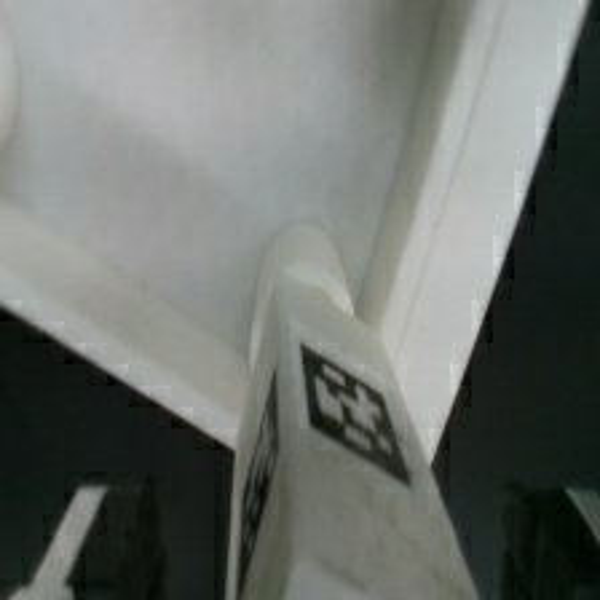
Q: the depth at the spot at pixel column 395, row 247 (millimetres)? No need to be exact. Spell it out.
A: one hundred thirty-one millimetres
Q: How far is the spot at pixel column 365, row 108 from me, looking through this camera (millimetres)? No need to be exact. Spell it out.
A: one hundred forty-two millimetres
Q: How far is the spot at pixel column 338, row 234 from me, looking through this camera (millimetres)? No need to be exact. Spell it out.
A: one hundred fifty millimetres
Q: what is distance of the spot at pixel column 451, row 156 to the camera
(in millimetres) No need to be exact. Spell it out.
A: one hundred twenty millimetres
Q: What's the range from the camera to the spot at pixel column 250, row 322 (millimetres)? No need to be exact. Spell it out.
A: one hundred fifty-five millimetres
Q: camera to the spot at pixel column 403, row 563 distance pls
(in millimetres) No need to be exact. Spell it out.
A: sixty-one millimetres
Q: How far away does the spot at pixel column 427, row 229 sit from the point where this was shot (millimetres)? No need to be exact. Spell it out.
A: one hundred twenty-four millimetres
